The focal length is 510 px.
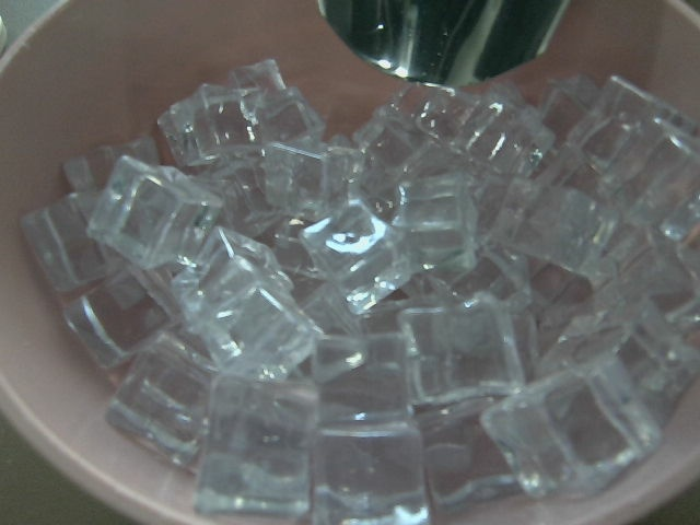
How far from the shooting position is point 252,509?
9.7 centimetres

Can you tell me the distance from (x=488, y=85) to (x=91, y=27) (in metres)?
0.132

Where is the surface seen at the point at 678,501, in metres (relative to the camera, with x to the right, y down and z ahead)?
(0.109, 0.079, 0.168)

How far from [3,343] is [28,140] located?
0.236 ft

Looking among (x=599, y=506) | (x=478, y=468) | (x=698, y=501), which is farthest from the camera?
(x=698, y=501)

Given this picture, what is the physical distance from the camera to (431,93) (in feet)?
0.605

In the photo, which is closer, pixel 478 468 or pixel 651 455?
pixel 651 455

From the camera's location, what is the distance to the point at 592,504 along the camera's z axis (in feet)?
0.302

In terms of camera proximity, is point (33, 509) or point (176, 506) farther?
point (33, 509)

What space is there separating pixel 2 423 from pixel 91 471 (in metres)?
0.116

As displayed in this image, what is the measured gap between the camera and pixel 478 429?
120 millimetres

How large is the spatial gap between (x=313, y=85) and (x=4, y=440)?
0.559 feet

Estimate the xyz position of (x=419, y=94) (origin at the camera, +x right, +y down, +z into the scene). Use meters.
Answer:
(0.025, -0.063, 0.188)

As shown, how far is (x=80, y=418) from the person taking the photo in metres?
0.109

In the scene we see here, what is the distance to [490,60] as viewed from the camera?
170 millimetres

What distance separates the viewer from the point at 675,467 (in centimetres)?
9.0

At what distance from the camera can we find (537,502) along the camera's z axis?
100 millimetres

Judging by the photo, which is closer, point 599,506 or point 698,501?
point 599,506

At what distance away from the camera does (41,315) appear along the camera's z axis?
13.1cm

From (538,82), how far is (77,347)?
16.1 centimetres

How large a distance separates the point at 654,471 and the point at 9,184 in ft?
0.571

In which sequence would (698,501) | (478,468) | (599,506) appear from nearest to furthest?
1. (599,506)
2. (478,468)
3. (698,501)

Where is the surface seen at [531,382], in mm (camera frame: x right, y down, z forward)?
(43, 28, 120)
